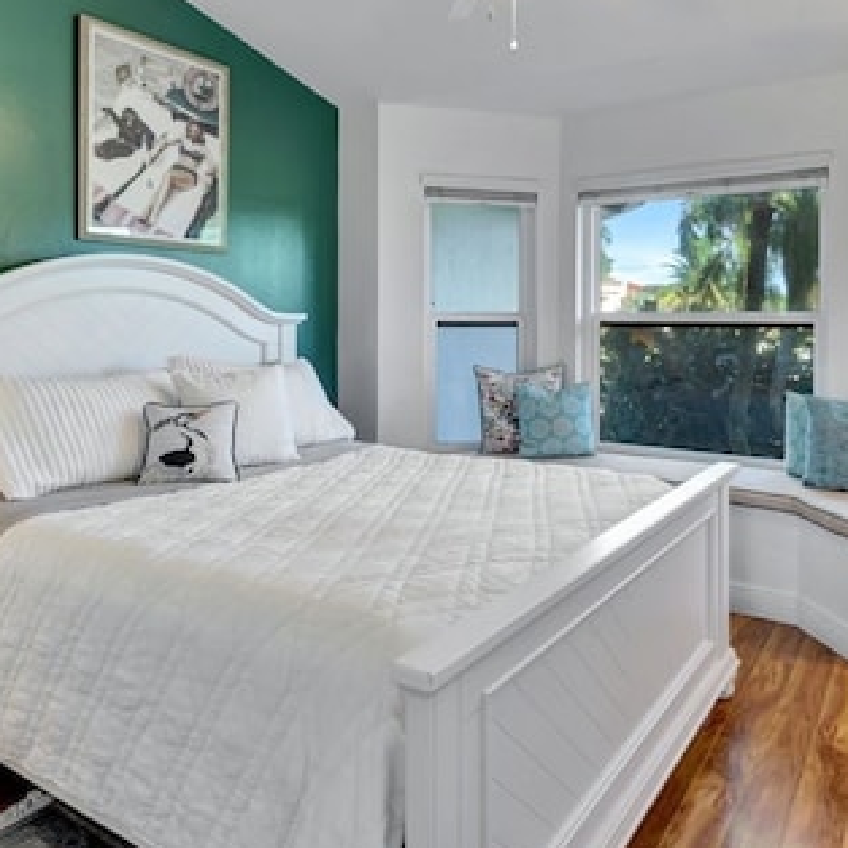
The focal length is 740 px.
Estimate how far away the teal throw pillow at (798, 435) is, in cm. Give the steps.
Edges: (797, 392), (795, 478)
Physical size: about 38.6 cm
Apparent size = sqrt((797 - 795)^2 + (478 - 392)^2) = 86 px
Distance = focal length * physical size / apparent size = 740 * 38.6 / 86 = 332.1 cm
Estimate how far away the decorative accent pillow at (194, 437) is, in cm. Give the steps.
Edges: (140, 467), (239, 467)
Physical size: about 32.6 cm
Apparent size = 239 - 140 = 99 px
Distance = focal length * physical size / apparent size = 740 * 32.6 / 99 = 243.7 cm
